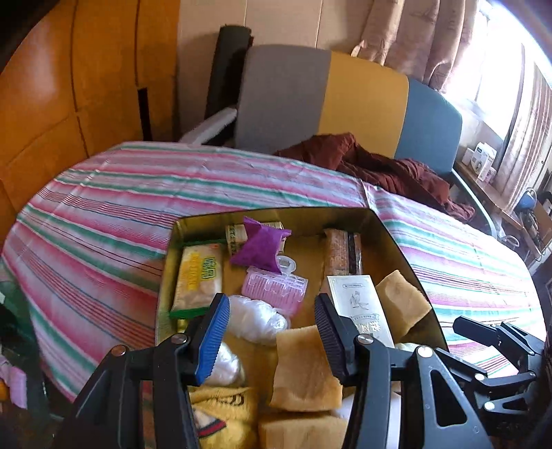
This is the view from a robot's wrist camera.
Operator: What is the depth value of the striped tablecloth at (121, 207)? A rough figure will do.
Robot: Roughly 32 centimeters from the viewpoint.
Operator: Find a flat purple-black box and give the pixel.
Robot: There isn't a flat purple-black box in this view.
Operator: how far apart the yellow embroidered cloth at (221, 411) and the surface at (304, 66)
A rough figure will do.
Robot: Best guess: 105 centimeters.
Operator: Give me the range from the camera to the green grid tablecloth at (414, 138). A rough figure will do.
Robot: I can't see the green grid tablecloth here.
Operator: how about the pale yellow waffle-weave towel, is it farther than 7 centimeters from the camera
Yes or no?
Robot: I don't see the pale yellow waffle-weave towel anywhere in the frame.
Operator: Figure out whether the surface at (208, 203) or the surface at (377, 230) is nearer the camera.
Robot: The surface at (377, 230) is closer to the camera.
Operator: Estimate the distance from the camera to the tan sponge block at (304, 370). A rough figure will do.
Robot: Its depth is about 14 centimeters.
